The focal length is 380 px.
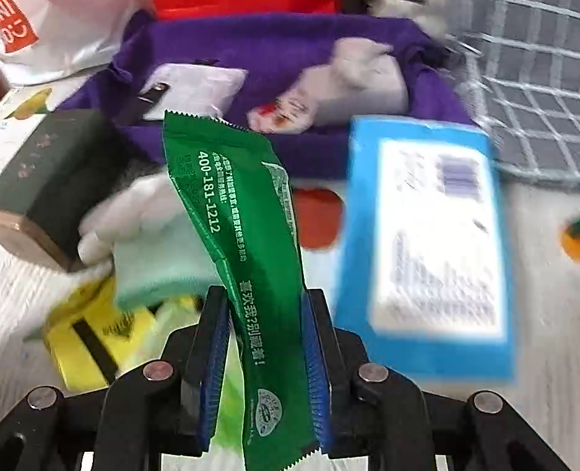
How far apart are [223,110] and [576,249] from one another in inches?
12.58

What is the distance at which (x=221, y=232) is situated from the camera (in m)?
0.106

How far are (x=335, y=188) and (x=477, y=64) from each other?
184 mm

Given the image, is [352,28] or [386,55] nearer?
[386,55]

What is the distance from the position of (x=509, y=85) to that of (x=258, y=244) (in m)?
0.333

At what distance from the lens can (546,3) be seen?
25.1 centimetres

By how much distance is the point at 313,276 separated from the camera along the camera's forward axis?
24.2cm

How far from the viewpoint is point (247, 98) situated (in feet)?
1.122

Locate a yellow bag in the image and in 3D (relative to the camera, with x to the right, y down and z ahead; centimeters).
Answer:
(91,332), at (-12.3, 6.3, 21.1)

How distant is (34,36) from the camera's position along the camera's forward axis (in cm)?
34.2

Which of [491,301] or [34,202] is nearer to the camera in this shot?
[491,301]

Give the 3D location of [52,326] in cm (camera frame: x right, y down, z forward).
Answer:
(-16.2, 6.7, 22.3)

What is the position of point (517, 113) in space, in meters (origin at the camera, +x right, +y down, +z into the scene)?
(0.200, -0.100, 0.276)

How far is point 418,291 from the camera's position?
0.166m

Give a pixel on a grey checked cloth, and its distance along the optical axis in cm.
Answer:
[562,28], 26.4 cm

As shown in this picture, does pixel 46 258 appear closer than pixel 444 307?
No

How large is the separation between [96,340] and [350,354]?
0.181 meters

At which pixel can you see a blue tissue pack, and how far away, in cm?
[432, 239], 17.9 cm

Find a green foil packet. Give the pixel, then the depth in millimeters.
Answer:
[240,239], 107 millimeters

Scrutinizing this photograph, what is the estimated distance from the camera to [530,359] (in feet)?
0.625

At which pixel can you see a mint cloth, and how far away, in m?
[160,270], 0.212 m

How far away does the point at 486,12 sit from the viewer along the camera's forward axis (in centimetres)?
26.9
